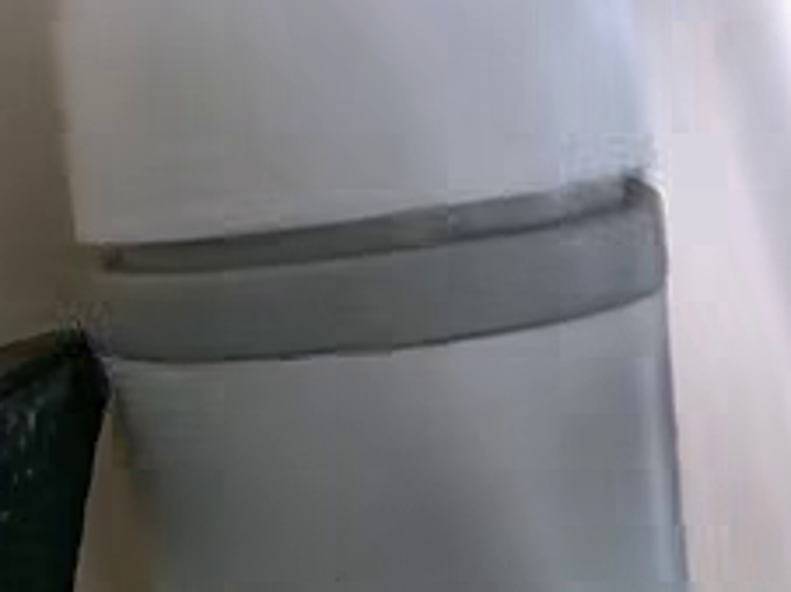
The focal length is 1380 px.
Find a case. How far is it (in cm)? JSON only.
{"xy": [383, 481], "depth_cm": 8.8}
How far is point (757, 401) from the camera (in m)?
0.32
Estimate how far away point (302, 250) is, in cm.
8.7
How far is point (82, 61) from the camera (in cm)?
9.4
